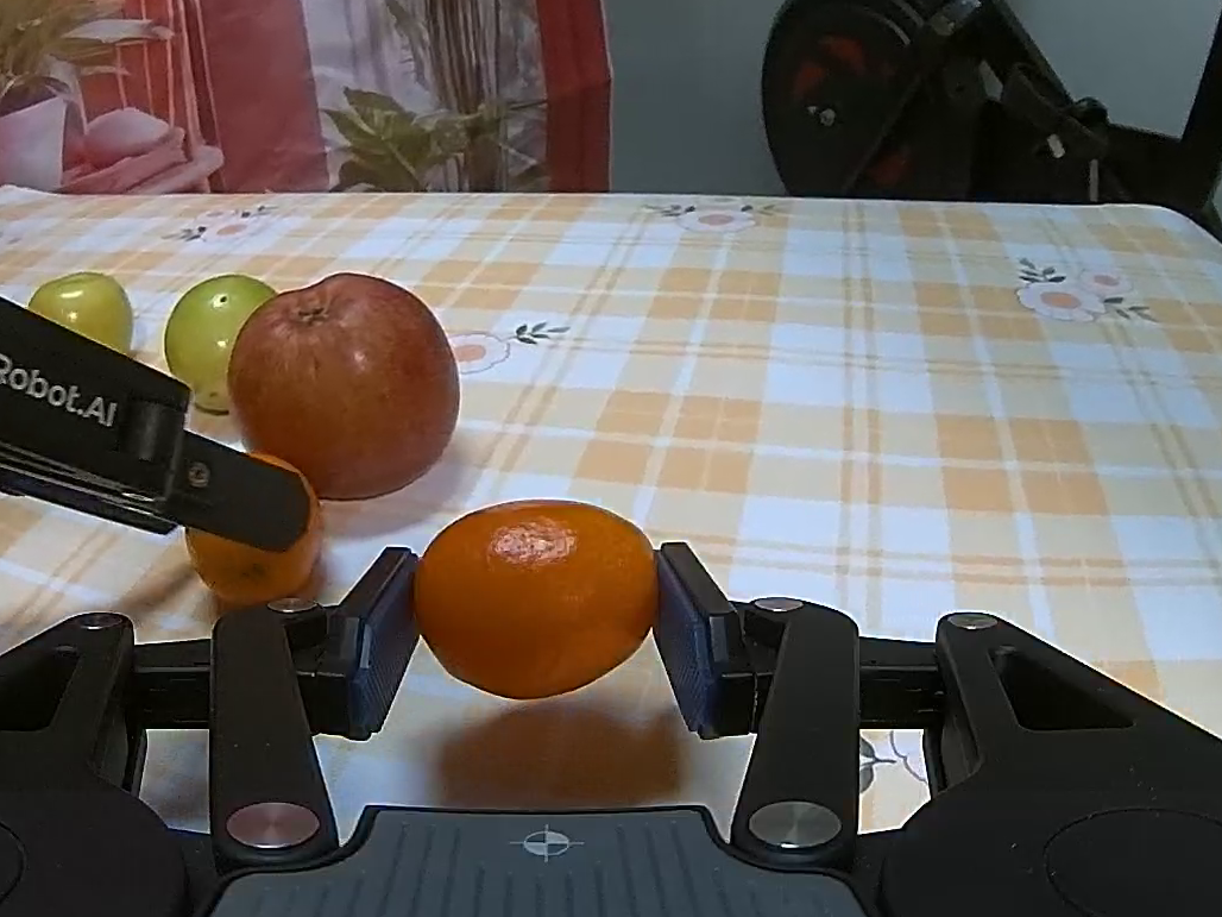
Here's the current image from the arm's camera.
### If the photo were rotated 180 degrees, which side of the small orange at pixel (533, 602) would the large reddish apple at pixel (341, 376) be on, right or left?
right

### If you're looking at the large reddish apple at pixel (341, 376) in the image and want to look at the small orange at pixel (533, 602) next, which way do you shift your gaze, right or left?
right

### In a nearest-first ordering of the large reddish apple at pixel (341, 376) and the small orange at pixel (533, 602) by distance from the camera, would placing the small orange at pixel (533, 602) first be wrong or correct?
correct

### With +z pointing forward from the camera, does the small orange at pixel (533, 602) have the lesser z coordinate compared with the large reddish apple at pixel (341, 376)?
yes

